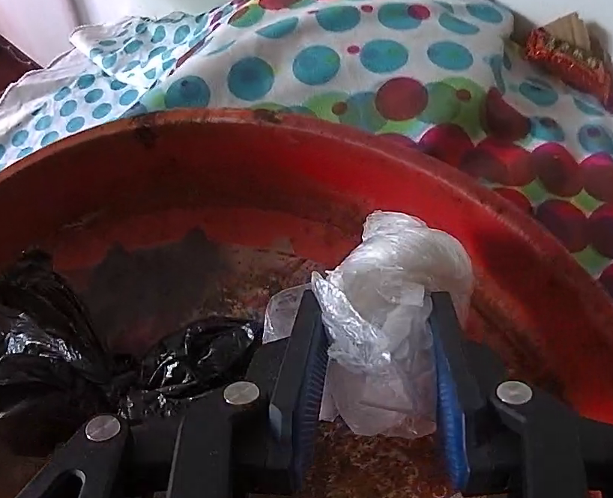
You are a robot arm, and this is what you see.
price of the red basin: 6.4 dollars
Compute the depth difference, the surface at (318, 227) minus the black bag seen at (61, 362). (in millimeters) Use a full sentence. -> Measured from the camera, the surface at (318, 227) sits behind the black bag seen at (61, 362) by 68 millimeters.
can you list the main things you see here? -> gripper, clear plastic bag, black plastic, red basin, spotted cloth
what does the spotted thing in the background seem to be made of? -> it looks like it's made of fabric.
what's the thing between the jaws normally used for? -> carrying or wrapping things
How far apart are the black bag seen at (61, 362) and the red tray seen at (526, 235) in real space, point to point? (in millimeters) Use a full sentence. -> In the real scene, the black bag seen at (61, 362) and the red tray seen at (526, 235) are separated by 162 millimeters, point to point.
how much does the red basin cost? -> 6.4 dollars
